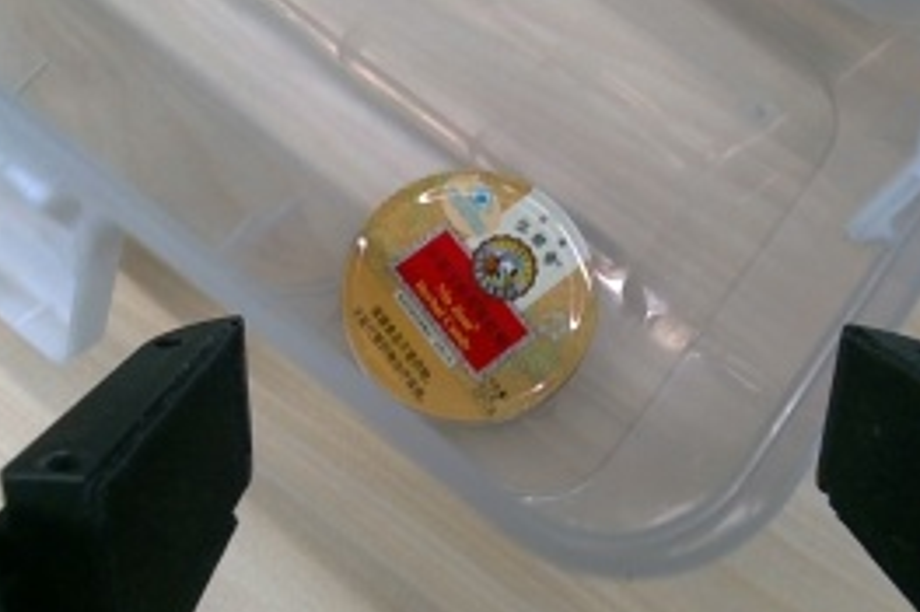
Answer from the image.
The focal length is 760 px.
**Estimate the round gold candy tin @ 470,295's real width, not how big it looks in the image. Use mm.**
About 68 millimeters.

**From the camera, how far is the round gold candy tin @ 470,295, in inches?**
Close to 8.1 inches.

